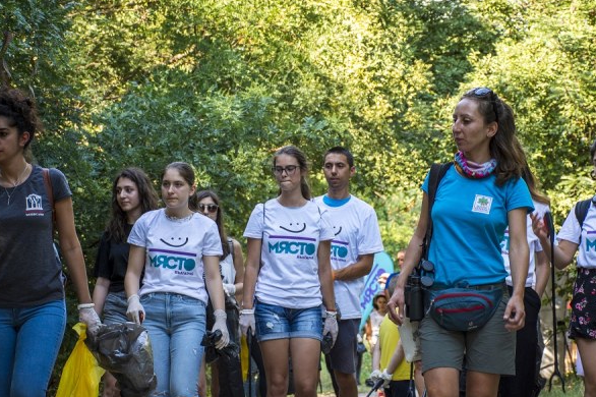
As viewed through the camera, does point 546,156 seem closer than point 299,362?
No

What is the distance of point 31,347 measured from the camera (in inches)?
242

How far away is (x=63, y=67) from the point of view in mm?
13017

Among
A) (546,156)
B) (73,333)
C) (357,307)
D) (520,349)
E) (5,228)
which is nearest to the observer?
(5,228)

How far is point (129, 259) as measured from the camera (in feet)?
25.7

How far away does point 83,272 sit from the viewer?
21.4 ft

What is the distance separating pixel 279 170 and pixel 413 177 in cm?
1454

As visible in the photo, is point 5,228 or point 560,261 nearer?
point 5,228

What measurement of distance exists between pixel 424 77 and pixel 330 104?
2.25 m

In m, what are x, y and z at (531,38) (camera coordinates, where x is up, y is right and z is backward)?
(2.65, 3.87, -19.63)

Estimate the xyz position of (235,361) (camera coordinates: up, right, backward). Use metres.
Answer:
(-1.20, -0.46, -8.75)

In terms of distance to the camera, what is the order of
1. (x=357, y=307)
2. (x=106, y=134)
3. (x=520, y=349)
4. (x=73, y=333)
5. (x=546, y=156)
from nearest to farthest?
(x=520, y=349) → (x=357, y=307) → (x=73, y=333) → (x=106, y=134) → (x=546, y=156)

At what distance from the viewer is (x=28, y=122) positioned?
6460mm

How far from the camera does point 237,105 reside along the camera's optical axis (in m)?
17.4

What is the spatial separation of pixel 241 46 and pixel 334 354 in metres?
13.2

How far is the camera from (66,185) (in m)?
6.49

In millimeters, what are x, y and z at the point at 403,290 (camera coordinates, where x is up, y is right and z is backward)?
(-478, 546, -6159)

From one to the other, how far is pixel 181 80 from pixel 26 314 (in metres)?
13.2

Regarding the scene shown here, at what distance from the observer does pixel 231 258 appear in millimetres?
10529

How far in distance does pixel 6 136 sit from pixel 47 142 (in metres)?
6.40

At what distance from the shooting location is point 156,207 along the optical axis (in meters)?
9.13

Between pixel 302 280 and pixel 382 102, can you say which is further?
pixel 382 102

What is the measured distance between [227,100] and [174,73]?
237cm
